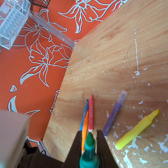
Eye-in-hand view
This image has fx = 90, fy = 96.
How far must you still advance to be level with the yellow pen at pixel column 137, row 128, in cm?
About 7.4 cm
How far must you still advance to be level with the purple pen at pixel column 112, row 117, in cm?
About 12.5 cm
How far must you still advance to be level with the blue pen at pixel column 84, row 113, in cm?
About 20.1 cm
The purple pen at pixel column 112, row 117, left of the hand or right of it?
Right
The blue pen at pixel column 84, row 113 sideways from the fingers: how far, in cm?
Left by 1.5 cm
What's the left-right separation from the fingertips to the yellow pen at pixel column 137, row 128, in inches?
Right by 4.1 in
